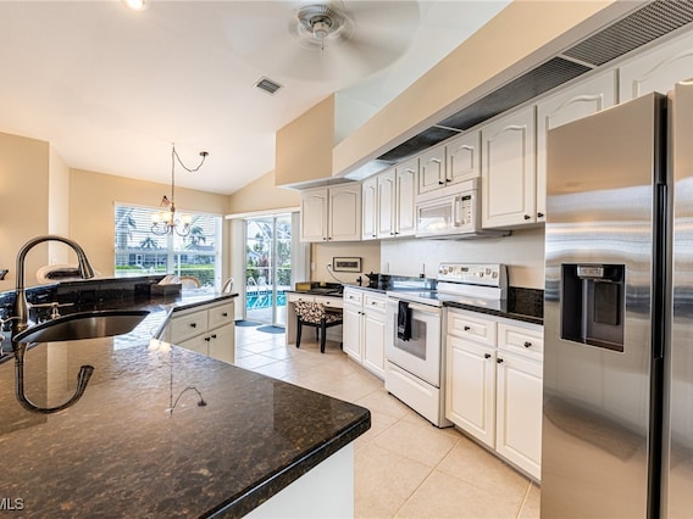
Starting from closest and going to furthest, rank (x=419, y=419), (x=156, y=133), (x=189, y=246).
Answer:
(x=419, y=419) → (x=156, y=133) → (x=189, y=246)

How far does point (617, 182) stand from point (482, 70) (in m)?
1.05

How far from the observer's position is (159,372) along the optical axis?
865 millimetres

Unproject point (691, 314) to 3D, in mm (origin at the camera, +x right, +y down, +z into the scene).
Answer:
(1029, 166, 1077)

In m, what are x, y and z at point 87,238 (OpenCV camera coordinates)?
(-3.91, -0.32, 4.97)

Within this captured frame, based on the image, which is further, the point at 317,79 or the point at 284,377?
the point at 284,377

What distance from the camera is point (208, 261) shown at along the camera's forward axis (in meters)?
6.67

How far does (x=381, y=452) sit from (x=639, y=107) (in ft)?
7.11

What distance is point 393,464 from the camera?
210cm

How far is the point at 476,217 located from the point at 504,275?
0.57 meters

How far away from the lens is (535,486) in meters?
1.92

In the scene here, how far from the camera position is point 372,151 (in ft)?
10.5

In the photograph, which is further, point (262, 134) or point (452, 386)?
point (262, 134)

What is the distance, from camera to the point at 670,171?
1.16 meters

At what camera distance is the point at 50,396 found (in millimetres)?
701

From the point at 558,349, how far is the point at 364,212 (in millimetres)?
2968

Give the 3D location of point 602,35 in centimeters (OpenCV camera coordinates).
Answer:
(112, -98, 156)

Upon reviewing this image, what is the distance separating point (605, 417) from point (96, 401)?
63.3 inches

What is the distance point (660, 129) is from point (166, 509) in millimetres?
1658

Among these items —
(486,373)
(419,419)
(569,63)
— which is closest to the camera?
(569,63)

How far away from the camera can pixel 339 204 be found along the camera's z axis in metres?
4.50

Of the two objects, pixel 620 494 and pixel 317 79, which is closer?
pixel 620 494

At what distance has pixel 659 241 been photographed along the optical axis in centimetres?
119
